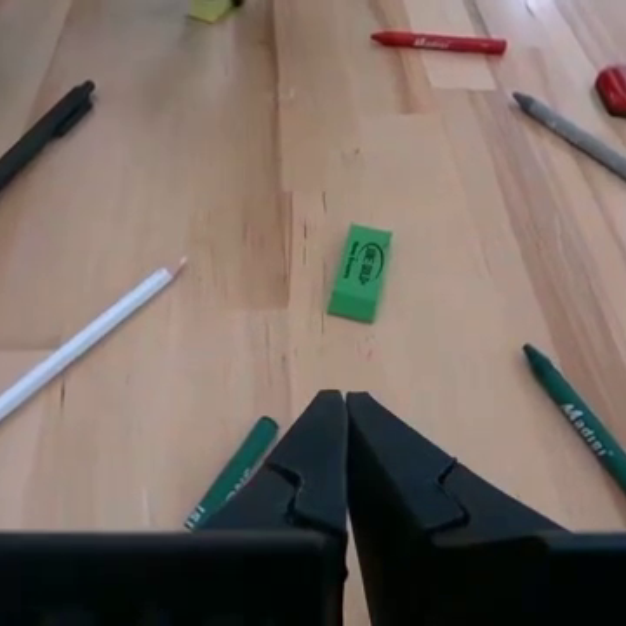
The way the grey pen near (621, 166) must go, vertically in the frame, to land at the green eraser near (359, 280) is down.
Best lateral move for the gripper to line up with the black pen near (68, 112): left.
The sideways direction that takes the gripper toward the grey pen near (621, 166) is right.
The way the black pen near (68, 112) must go, vertically in the frame, to land at the green eraser is down.
